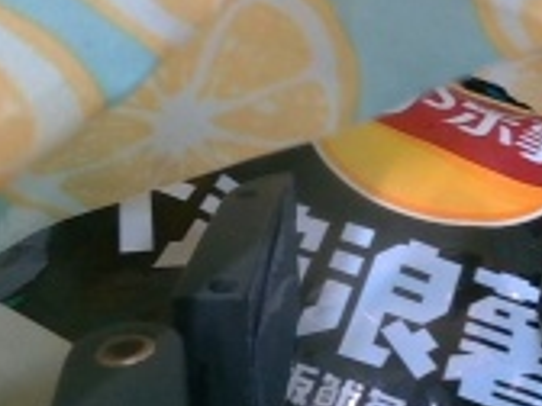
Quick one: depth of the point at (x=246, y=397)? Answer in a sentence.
Measured from the camera, the point at (x=246, y=397) is 7.3 centimetres away.
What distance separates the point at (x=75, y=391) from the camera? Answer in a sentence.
Seen from the camera, the point at (x=75, y=391) lies at a depth of 6.3 centimetres.
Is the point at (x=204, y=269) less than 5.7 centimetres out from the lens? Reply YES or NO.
NO
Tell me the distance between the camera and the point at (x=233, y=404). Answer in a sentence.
The camera is separated from the point at (x=233, y=404) by 7.4 centimetres.
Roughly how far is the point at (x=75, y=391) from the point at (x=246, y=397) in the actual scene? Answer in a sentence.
The real-world distance between the point at (x=75, y=391) and the point at (x=246, y=397) is approximately 1.8 centimetres.
